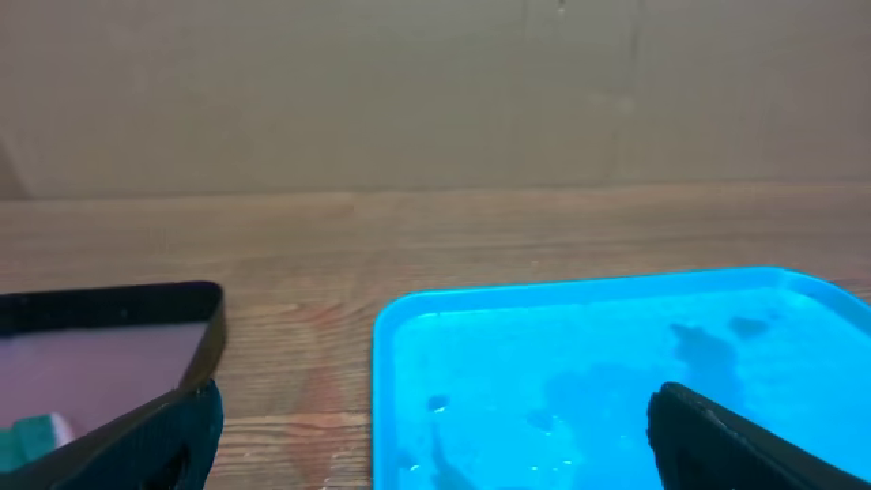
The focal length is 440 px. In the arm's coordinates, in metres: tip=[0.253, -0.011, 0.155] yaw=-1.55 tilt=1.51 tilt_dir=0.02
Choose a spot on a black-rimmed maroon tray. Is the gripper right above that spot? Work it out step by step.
Black-rimmed maroon tray: at (95, 361)
Spot straight below the gripper: below the picture
Error right in the picture ≈ -0.249 m
Error up in the picture ≈ 0.171 m
Picture right, in the arm's axes = (cos(yaw), sin(yaw)) = (cos(-1.55), sin(-1.55)) = (0.021, -1.000)
Picture up, in the arm's axes = (-sin(yaw), cos(yaw)) = (1.000, 0.021)
Move = error right × picture right + error up × picture up = -0.249 × (0.021, -1.000) + 0.171 × (1.000, 0.021) = (0.166, 0.253) m
Target = tip + move = (0.253, -0.011) + (0.166, 0.253) = (0.419, 0.242) m
Length of the move = √(0.166² + 0.253²) = 0.303 m
Lined up (within 0.02 m)? 0.303 ≥ 0.02, so no
